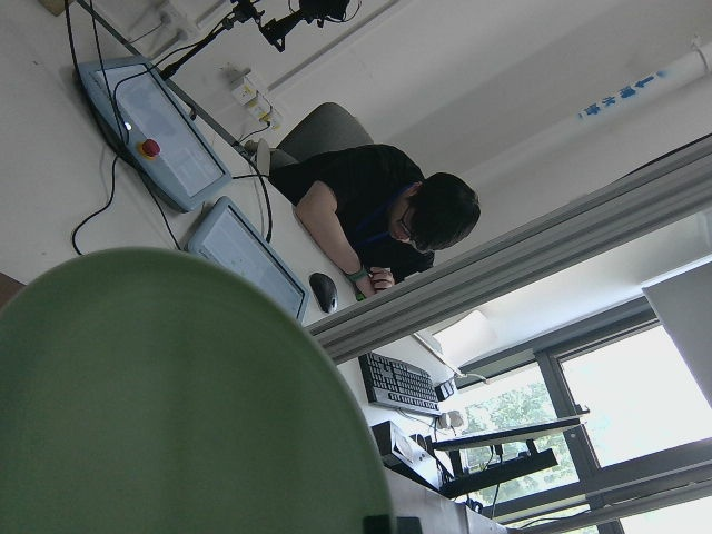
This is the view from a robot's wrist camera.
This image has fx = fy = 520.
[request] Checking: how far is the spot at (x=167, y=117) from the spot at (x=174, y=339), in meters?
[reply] About 0.887m apart.
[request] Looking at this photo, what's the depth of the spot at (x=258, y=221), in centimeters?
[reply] Around 116.6cm.
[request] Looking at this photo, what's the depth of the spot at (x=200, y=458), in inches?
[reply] I'd say 8.1in.
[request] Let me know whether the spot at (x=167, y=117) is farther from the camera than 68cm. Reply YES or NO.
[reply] YES
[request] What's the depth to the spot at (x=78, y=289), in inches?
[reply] Depth: 7.7in.
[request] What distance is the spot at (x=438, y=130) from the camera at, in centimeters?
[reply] It's about 267.0cm away.
